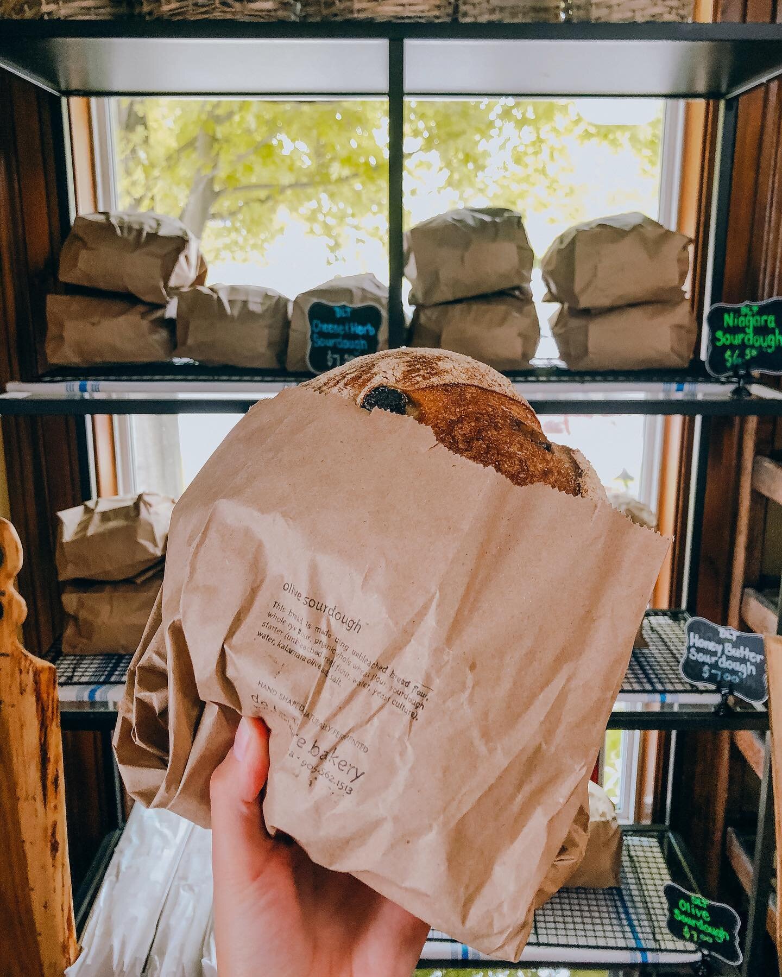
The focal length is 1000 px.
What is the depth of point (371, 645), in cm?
78.2
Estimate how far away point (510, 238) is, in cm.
147.9
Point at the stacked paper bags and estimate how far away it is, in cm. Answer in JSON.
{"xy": [473, 285], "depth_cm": 148.1}
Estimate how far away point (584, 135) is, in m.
1.778
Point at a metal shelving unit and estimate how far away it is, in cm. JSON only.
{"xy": [550, 935], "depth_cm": 158.1}
